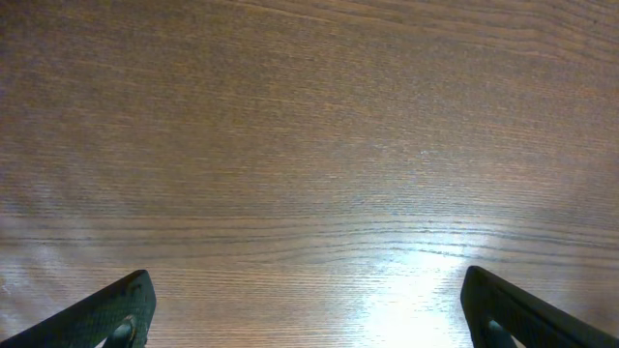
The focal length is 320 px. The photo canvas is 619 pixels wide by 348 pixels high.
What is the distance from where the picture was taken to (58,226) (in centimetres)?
20.4

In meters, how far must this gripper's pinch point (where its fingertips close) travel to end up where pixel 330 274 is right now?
0.153

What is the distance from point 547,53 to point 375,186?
0.162m

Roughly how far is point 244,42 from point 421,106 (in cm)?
12.9

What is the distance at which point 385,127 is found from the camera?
0.735 ft

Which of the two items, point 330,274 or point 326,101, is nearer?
point 326,101

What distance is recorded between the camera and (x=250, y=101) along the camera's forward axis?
20.6 cm

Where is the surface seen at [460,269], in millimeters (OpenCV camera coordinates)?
(125, 79, 259)

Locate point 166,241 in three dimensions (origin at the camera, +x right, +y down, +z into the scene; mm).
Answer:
(-100, 46, 217)

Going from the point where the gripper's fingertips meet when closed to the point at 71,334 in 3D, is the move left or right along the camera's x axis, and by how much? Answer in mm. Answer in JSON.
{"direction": "left", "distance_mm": 48}

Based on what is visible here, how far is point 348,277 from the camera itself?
24.5 cm

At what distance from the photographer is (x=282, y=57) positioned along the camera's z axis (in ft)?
0.668

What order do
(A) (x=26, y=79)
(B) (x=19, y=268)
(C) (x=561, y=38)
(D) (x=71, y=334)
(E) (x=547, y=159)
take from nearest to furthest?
(D) (x=71, y=334)
(A) (x=26, y=79)
(B) (x=19, y=268)
(C) (x=561, y=38)
(E) (x=547, y=159)

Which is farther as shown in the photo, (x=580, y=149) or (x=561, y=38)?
(x=580, y=149)

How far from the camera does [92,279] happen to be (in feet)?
0.704

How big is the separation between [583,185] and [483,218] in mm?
94

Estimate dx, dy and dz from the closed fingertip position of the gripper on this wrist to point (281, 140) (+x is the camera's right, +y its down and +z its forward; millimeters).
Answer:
(-19, -57, 120)

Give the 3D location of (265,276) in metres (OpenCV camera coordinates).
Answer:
(-0.034, 0.076, 0.234)

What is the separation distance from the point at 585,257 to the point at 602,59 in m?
0.168

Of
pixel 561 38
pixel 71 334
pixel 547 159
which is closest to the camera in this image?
pixel 71 334

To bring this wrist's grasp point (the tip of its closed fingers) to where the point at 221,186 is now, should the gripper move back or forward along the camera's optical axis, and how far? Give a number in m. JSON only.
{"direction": "forward", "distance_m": 0.120}

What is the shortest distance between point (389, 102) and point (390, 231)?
9.7cm

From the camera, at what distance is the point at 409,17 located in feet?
0.691

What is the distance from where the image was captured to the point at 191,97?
0.200 meters

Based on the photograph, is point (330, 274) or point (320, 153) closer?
point (320, 153)

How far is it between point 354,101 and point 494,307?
0.162 meters

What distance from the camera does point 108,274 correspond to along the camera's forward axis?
0.707 feet
